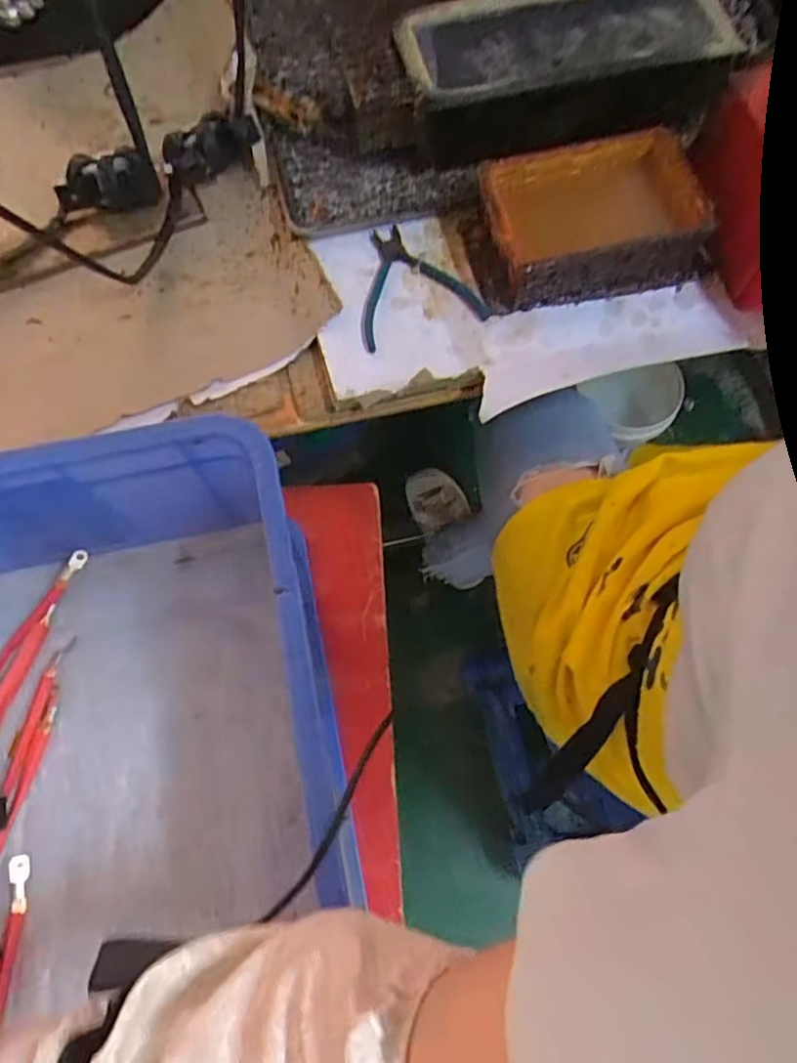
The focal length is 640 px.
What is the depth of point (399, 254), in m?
0.659
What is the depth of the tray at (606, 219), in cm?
64.2
